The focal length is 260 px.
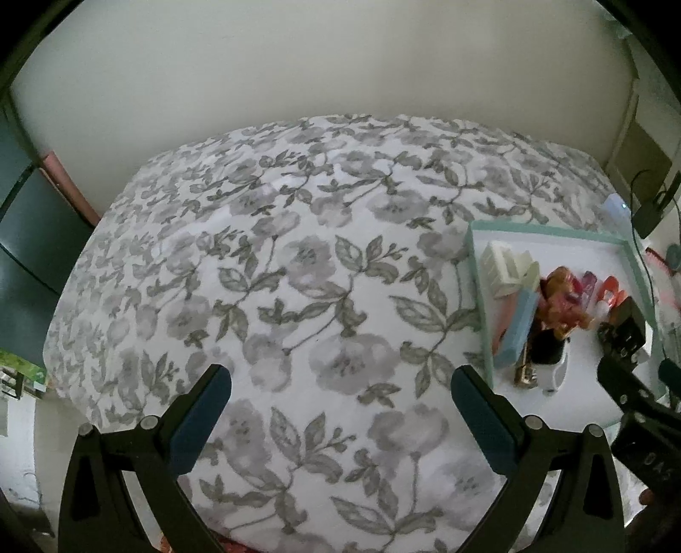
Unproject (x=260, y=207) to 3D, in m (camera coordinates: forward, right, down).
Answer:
(0.337, -0.109, -0.117)

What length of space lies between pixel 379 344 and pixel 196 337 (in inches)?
7.72

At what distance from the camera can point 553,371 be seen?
0.148 metres

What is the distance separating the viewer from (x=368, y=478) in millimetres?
172

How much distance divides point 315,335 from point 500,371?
0.569 ft

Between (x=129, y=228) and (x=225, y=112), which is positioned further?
(x=225, y=112)

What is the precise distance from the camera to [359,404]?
0.204 metres

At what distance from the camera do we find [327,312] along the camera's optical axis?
24.9 cm

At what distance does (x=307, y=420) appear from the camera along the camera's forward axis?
20.4cm

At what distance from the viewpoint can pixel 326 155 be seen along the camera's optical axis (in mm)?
375

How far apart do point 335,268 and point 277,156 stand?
26.7 centimetres

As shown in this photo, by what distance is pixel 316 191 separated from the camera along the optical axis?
1.096 ft

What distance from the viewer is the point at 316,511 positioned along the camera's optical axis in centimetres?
16.2

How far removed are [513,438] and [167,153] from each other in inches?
33.93

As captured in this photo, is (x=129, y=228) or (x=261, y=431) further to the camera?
(x=129, y=228)

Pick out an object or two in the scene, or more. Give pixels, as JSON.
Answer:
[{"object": "tray", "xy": [479, 276]}, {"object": "dark cabinet", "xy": [26, 238]}]

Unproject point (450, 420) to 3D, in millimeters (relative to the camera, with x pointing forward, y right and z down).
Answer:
(185, 92, 106)

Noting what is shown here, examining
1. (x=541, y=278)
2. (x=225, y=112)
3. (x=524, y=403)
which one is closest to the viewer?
(x=524, y=403)
